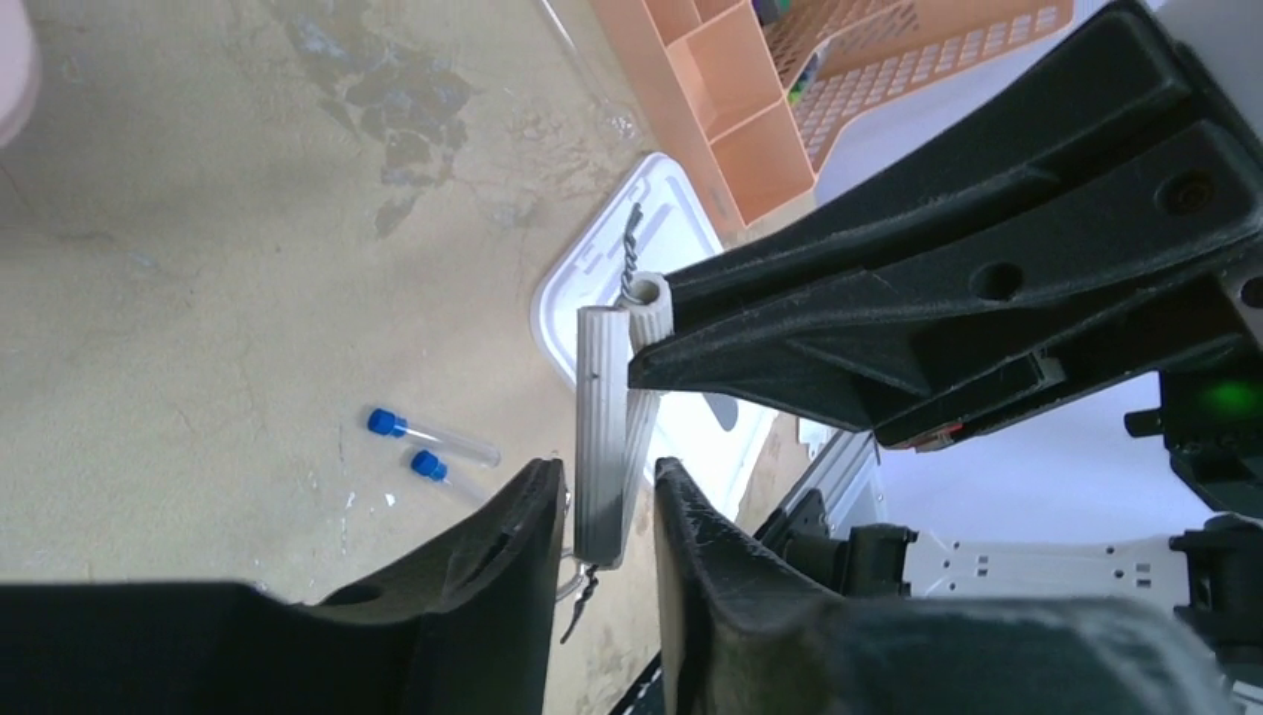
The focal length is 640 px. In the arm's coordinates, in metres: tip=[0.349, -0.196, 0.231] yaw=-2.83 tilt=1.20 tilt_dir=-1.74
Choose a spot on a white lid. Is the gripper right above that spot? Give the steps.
White lid: at (712, 428)
Going straight down, the gripper lands at: (607, 471)
Error right in the picture ≈ 0.359 m
Error up in the picture ≈ 0.026 m
Picture right, in the arm's axes = (cos(yaw), sin(yaw)) = (cos(-2.83), sin(-2.83)) = (-0.952, -0.307)
Picture up, in the arm's axes = (-sin(yaw), cos(yaw)) = (0.307, -0.952)
Move = error right * picture right + error up * picture up = 0.359 * (-0.952, -0.307) + 0.026 * (0.307, -0.952) = (-0.334, -0.135) m
Target = tip + move = (0.349, -0.196) + (-0.334, -0.135) = (0.015, -0.331) m
Length of the move = sqrt((-0.334)^2 + (-0.135)^2) = 0.360 m
Lined up (within 0.02 m)? 0.360 >= 0.02, so no
